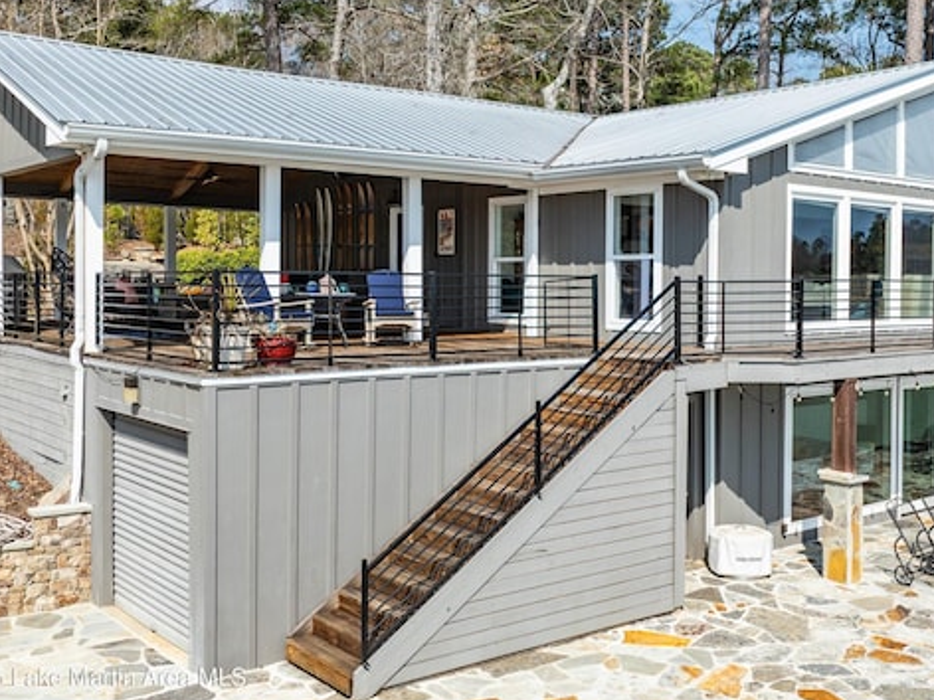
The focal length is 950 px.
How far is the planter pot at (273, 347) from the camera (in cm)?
843.0
